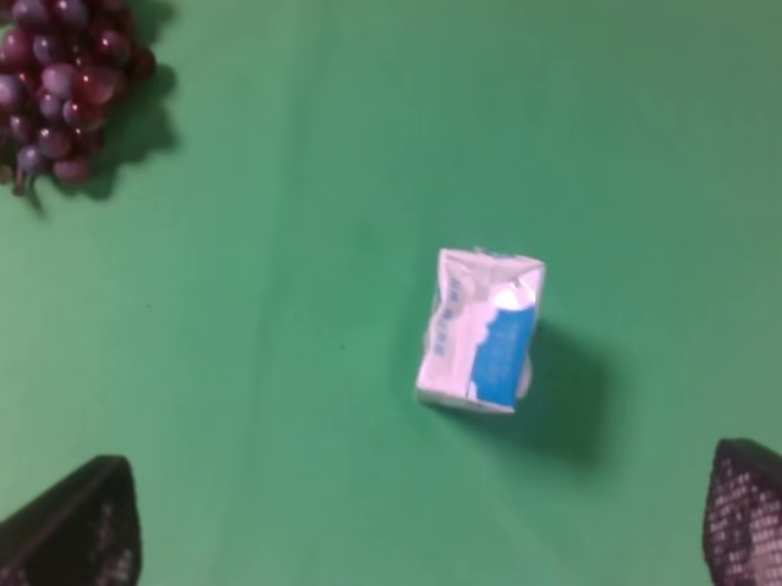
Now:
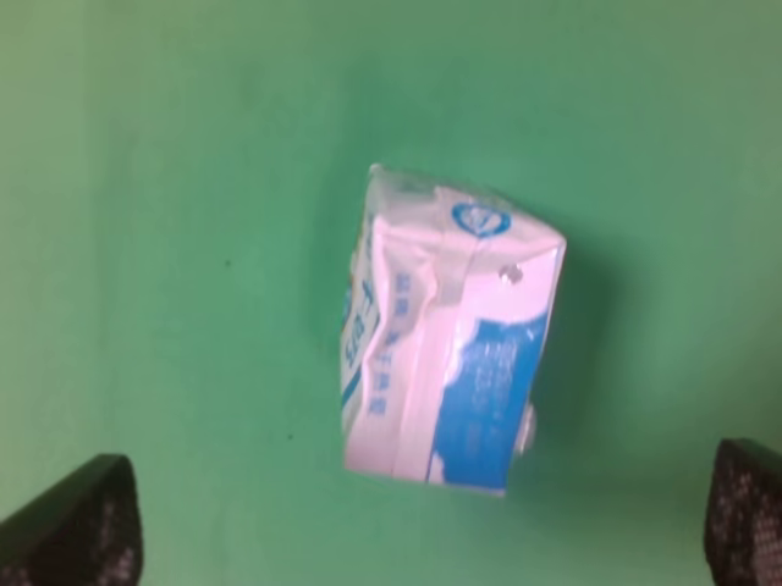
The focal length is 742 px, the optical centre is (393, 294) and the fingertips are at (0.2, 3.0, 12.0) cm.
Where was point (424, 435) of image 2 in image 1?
[465, 370]
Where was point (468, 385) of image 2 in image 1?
[491, 344]
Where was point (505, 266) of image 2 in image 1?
[511, 277]
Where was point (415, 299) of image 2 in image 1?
[462, 295]
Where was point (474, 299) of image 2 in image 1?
[495, 298]
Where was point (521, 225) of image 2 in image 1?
[520, 256]
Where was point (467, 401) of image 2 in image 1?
[490, 353]
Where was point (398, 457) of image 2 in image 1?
[450, 380]
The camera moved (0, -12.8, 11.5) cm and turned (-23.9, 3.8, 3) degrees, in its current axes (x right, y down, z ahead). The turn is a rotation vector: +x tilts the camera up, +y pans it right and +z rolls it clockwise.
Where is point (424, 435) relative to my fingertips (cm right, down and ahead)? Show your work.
In image 1: (465, 370)
Lens distortion: small
Without the rotation = (465, 370) rotated by (23.9, -3.8, -3) degrees = (413, 50)
Parallax in y = 50 - 435 = -385 px
Pixels from centre = 50 - 294 = -244 px
Depth = (focal length * move down - pixels from centre * move ahead) / parallax = (742 * (-12.8) - (-244) * 11.5) / (-385) = (-9497.6 - (-2806)) / (-385) = -6691.6 / (-385) = 17.4 cm
Right of the camera = (x - centre x) * depth / focal length = (424 - 393) * 17.4 / 742 = 0.7 cm
Down from the camera = (y - centre y) * depth / focal length = (435 - 294) * 17.4 / 742 = 3.3 cm
Offset = (right, down, depth) - fingertips = (0.7, 3.3, 17.4) - (0.2, 3.0, 12.0) = (0.5, 0.3, 5.4) cm
Is that point where the fingertips would close? no
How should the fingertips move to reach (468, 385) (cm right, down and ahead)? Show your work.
In image 1: (491, 344)
Lens distortion: small
Without the rotation = (491, 344) rotated by (23.9, -3.8, -3) degrees = (439, 20)
Parallax in y = 20 - 385 = -365 px
Pixels from centre = 20 - 294 = -274 px
Depth = (focal length * move down - pixels from centre * move ahead) / parallax = (742 * (-12.8) - (-274) * 11.5) / (-365) = (-9497.6 - (-3151)) / (-365) = -6346.6 / (-365) = 17.4 cm
Right of the camera = (x - centre x) * depth / focal length = (468 - 393) * 17.4 / 742 = 1.8 cm
Down from the camera = (y - centre y) * depth / focal length = (385 - 294) * 17.4 / 742 = 2.1 cm
Offset = (right, down, depth) - fingertips = (1.8, 2.1, 17.4) - (0.2, 3.0, 12.0) = (1.6, -0.9, 5.4) cm
Is that point where the fingertips would close? no
